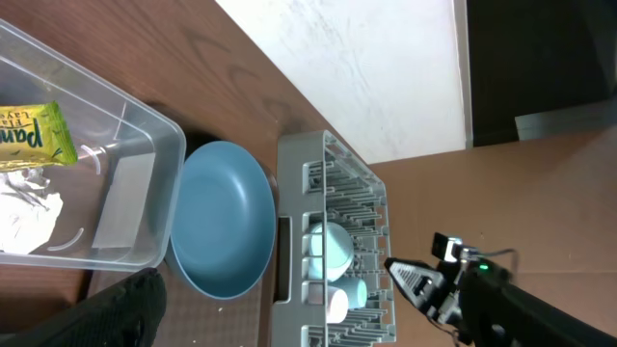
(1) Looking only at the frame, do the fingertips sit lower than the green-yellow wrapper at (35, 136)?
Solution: yes
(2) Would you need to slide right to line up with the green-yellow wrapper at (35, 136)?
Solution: no
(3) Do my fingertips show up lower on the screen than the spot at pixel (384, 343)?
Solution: no
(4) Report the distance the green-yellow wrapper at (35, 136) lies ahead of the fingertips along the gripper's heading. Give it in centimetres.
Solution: ~14.7 centimetres
